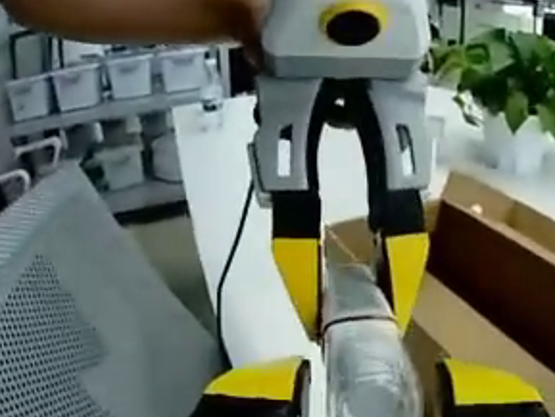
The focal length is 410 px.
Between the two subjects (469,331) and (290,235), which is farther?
(469,331)

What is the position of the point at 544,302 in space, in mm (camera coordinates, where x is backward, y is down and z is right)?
(-314, 95, 243)

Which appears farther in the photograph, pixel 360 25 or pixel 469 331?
pixel 469 331

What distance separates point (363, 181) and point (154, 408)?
23.23 inches

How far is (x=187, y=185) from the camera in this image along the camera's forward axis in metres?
0.802

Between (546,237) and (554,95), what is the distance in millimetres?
333

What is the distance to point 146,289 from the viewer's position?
12.78 inches

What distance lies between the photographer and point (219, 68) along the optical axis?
215.9 centimetres

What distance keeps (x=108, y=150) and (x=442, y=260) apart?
2.405m

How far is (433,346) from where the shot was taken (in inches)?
10.13

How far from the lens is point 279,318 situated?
430mm

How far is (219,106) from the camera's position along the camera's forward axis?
3.938 feet

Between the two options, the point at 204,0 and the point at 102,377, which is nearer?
the point at 102,377

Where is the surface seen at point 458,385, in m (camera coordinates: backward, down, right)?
(-0.085, 0.044, 0.041)

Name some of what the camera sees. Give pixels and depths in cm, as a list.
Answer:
- open shoe box (546, 291): 31.1 cm
- potted plant (521, 91): 61.1 cm

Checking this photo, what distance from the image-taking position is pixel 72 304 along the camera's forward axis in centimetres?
23.1

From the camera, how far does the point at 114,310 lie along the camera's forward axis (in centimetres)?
27.0

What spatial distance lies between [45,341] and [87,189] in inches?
5.28
